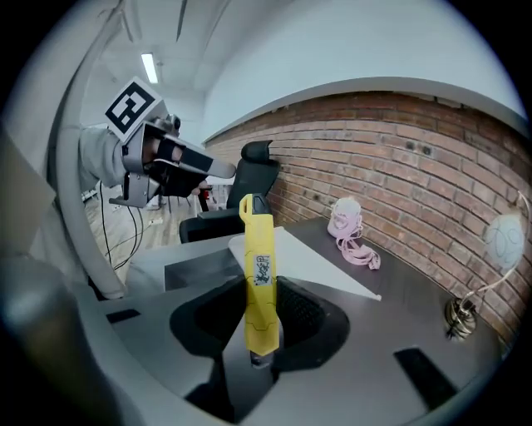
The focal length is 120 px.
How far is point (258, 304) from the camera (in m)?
0.10
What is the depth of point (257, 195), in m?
0.12
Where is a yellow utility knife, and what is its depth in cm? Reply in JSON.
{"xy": [261, 329], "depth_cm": 8.9}
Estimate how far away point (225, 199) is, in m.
1.29
